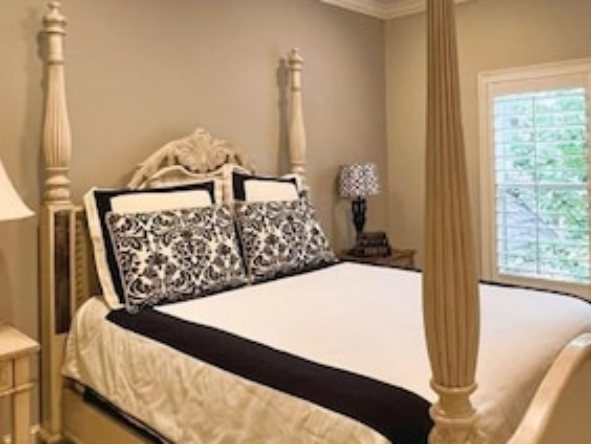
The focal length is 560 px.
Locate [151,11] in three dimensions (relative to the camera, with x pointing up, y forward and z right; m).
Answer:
(1.21, 3.17, -0.79)

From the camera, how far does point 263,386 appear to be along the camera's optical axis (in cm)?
178

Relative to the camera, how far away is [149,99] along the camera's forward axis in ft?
10.6

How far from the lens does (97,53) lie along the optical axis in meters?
3.00

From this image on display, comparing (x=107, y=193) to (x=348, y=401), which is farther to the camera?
(x=107, y=193)

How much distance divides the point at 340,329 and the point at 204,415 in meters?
0.53

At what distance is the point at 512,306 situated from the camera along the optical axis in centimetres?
221

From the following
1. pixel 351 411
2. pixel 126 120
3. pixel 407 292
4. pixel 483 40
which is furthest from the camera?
pixel 483 40

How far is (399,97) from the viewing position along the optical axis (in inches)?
177

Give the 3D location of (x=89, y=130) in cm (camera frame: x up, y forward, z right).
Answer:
(49, 302, -104)

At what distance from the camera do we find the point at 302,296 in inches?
103

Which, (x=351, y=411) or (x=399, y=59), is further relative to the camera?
(x=399, y=59)

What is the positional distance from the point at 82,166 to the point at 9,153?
34 cm

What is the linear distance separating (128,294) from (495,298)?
157 centimetres

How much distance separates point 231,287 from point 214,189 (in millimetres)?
679

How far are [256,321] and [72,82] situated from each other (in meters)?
1.61

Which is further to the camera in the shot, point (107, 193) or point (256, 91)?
point (256, 91)

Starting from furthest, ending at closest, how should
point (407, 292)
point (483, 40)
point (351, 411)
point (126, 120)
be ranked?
1. point (483, 40)
2. point (126, 120)
3. point (407, 292)
4. point (351, 411)

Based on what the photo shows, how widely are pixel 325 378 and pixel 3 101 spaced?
205 cm

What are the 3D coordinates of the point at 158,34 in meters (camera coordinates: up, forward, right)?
(1.09, 3.21, -0.76)

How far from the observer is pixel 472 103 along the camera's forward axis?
396cm

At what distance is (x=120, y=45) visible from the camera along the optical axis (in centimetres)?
308

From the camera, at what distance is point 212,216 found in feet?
9.49
